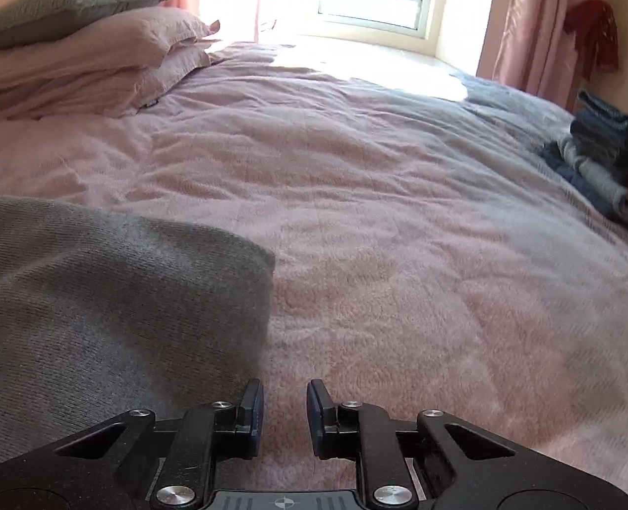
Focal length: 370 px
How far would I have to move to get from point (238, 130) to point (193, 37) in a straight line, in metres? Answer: Somewhere around 0.490 m.
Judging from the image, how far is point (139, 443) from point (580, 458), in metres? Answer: Just about 0.237 m.
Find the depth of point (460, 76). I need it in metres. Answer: About 1.116 m.
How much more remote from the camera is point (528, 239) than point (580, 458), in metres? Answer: Point (528, 239) sits 0.165 m further back.
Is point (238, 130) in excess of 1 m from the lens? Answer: No.
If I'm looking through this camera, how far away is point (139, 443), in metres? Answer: Maybe 0.067 m.
